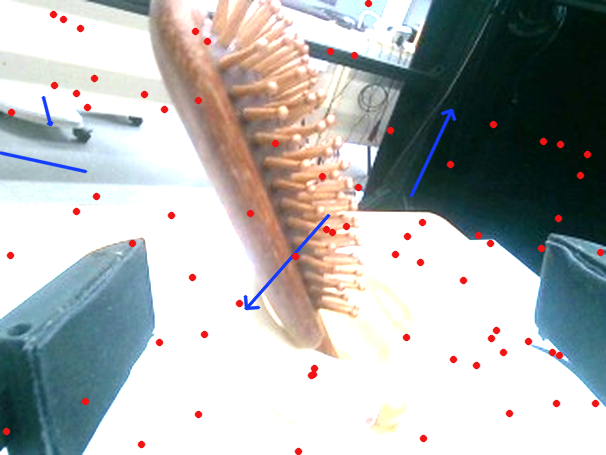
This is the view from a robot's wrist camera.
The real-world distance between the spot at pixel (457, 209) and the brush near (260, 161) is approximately 1.54 metres.
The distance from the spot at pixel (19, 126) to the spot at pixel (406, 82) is 1.51 metres.
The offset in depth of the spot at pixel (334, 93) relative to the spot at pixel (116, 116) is -0.46 metres.
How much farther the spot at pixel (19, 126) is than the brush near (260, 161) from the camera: 1.54 metres.
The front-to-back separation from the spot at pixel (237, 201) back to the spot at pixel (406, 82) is 1.19 metres.
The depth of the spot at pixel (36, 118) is 1.60 metres.
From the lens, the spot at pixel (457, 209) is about 1.53 metres away.
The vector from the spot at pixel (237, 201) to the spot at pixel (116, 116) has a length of 2.17 metres.
